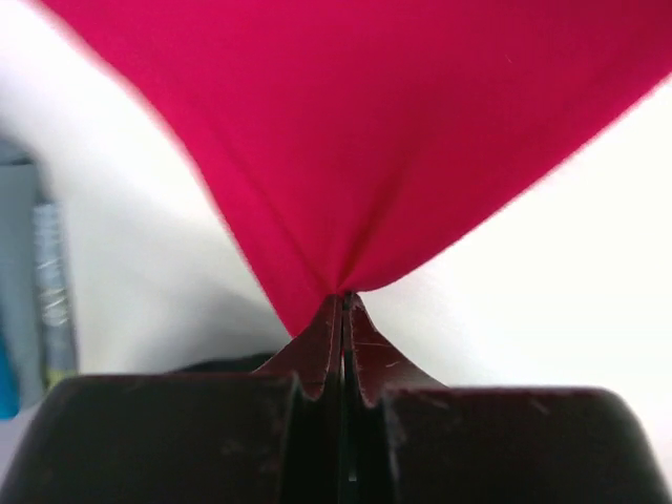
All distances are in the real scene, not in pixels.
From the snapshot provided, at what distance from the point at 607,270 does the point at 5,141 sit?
334 mm

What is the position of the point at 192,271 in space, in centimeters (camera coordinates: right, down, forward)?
(-9.4, 1.2, 25.9)

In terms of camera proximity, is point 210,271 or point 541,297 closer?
point 541,297

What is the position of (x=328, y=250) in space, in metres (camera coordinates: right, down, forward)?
(-0.006, -0.001, 0.186)

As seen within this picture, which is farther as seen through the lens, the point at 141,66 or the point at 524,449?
the point at 141,66

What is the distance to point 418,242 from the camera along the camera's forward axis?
0.557ft

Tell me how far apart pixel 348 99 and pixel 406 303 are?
0.335 feet

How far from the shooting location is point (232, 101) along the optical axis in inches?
7.02

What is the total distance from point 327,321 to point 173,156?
0.151 m

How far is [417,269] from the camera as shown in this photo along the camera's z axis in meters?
0.193

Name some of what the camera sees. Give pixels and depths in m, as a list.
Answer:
- cloth (357, 137): 0.161 m

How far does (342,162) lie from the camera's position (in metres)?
0.168

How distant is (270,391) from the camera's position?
3.4 centimetres

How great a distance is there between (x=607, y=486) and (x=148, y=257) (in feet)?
0.926

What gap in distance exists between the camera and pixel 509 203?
0.513 ft

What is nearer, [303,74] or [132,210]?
[303,74]

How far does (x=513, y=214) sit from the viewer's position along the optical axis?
0.163 meters

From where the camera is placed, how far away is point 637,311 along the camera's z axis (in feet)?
0.537
